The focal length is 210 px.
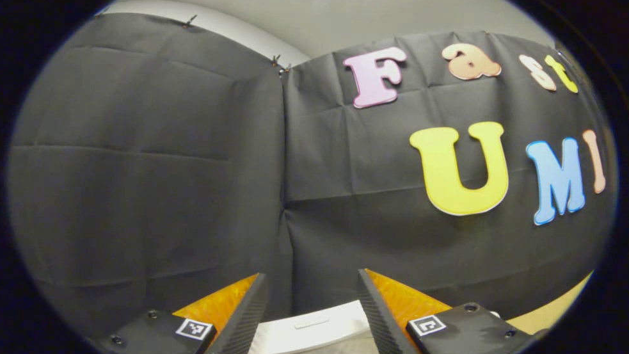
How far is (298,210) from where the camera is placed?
2.671 feet

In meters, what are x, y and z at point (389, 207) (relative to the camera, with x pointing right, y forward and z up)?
(0.251, 0.644, -0.115)

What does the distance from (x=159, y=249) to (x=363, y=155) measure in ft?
2.519

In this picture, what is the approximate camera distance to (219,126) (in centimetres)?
69.3

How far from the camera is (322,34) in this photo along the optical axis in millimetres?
2102

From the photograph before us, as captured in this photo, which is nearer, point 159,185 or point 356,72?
point 159,185

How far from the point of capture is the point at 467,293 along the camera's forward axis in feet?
1.437

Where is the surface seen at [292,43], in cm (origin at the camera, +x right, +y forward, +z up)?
(-29.8, 230.5, 215.8)

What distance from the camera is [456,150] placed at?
56.7 centimetres

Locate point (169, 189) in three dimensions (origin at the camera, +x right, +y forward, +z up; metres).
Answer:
(-0.428, 0.493, -0.036)

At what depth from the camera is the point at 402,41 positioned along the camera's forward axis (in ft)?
2.476

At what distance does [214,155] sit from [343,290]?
72.8 cm

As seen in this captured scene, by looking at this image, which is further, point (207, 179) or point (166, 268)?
point (207, 179)

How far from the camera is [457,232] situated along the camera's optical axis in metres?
0.512

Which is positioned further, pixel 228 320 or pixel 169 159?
pixel 169 159

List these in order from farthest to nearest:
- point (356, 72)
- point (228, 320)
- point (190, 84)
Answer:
point (356, 72)
point (190, 84)
point (228, 320)

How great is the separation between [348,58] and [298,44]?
207.6 cm

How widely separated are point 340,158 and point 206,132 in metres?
0.518

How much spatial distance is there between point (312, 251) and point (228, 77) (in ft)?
3.026

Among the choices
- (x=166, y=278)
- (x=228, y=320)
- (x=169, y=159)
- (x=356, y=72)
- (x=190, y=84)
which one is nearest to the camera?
(x=228, y=320)

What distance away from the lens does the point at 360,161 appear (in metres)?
0.745

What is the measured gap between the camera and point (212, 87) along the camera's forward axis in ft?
2.257

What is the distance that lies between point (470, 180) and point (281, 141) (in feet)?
2.683
